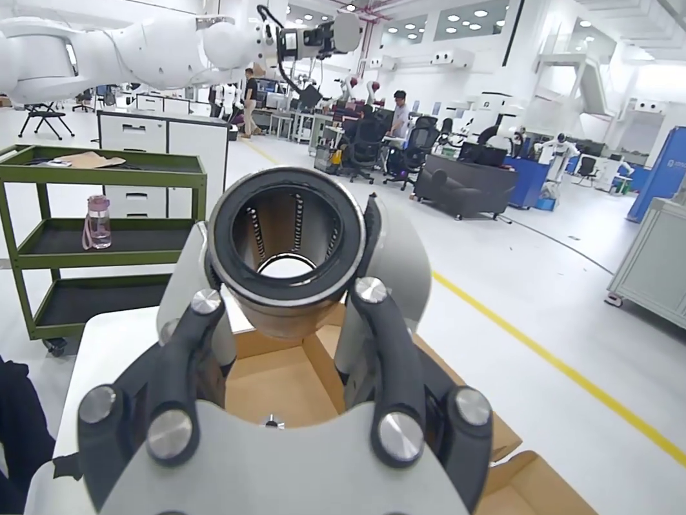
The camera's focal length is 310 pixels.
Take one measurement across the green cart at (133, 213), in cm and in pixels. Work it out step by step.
Real size: about 69.9 cm
Edge pixels: (10, 259), (206, 187)
Size in pixels = sqrt((206 - 10)^2 + (259 - 187)^2) = 209 px
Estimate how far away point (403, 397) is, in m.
0.06
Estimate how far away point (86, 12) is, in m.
5.65
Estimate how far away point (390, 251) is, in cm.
10.1
